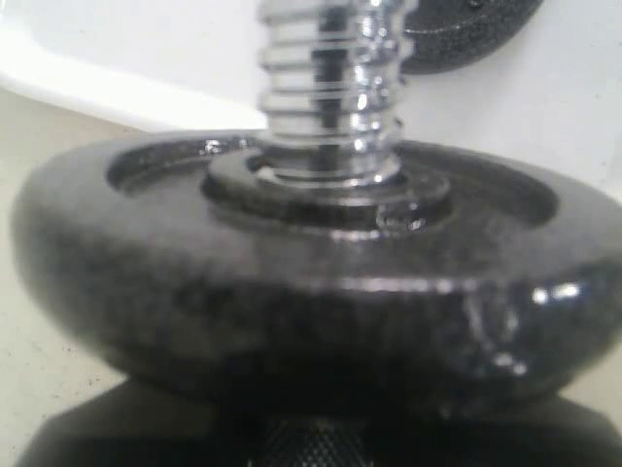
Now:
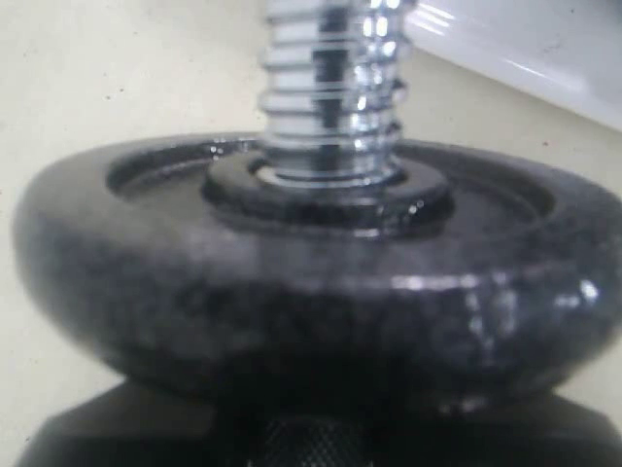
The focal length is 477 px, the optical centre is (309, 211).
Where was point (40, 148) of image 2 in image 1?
out of view
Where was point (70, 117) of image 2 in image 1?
out of view
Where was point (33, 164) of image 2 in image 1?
out of view
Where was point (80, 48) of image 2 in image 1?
out of view
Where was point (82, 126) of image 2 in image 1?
out of view
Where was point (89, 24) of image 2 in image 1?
out of view
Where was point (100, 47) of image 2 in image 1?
out of view
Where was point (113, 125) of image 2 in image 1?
out of view
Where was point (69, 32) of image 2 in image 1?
out of view
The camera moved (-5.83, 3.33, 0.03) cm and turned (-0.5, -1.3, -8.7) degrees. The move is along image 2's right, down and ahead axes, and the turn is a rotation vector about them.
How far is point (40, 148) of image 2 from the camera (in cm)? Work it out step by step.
Match in image 1: out of view, so can't triangulate
Estimated depth ~ 20.1 cm
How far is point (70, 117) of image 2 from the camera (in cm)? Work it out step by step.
Match in image 1: out of view, so can't triangulate
Estimated depth ~ 20.1 cm
